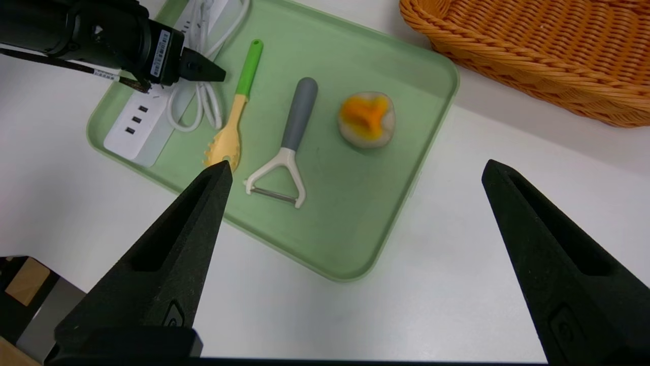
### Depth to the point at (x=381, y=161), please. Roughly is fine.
Looks like 35 centimeters.

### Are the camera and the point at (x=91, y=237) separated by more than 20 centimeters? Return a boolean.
true

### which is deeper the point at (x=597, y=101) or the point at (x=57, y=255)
The point at (x=57, y=255), I'd say.

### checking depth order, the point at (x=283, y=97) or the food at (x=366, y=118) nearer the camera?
The food at (x=366, y=118) is closer to the camera.

